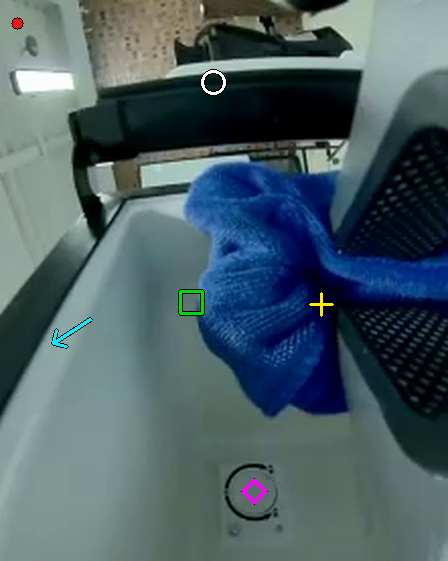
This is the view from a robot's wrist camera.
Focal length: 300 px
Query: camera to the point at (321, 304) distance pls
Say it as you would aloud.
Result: eight centimetres
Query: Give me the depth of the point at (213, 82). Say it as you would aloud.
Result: thirteen centimetres
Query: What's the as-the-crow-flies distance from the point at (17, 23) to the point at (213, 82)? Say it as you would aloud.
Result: three hundred seventy-one centimetres
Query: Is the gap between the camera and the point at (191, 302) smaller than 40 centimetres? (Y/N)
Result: Y
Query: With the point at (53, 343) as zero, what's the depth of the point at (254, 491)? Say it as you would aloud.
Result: fourteen centimetres
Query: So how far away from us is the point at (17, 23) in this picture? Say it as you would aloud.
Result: two hundred eight centimetres
